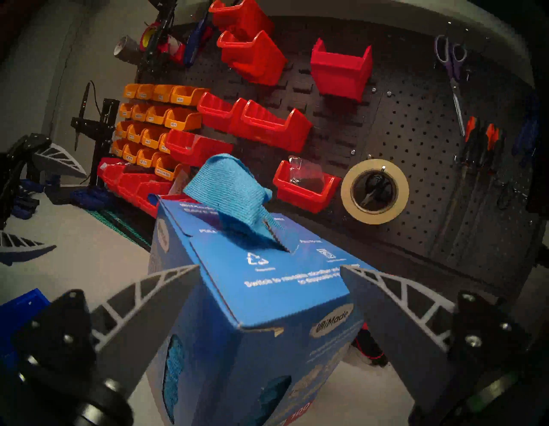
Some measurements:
Q1. the depth at the spot at pixel (256, 97)? Round it. Don't use digits.
A1. fifty-seven centimetres

Q2. the depth at the spot at pixel (308, 314)? Round it. Don't use digits.
A2. twelve centimetres

Q3. the depth at the spot at pixel (206, 221)? Round it. Don't use digits.
A3. nineteen centimetres

Q4. the depth at the spot at pixel (353, 391)? Round it. Don't use digits.
A4. thirty centimetres

Q5. the depth at the spot at pixel (181, 359)? Round it. Don't use digits.
A5. thirteen centimetres

Q6. the depth at the spot at pixel (401, 39)? Round it. Don't use digits.
A6. forty centimetres

Q7. How far from the camera would you say the spot at pixel (159, 258) is? Round it. Don't use digits.
A7. nineteen centimetres

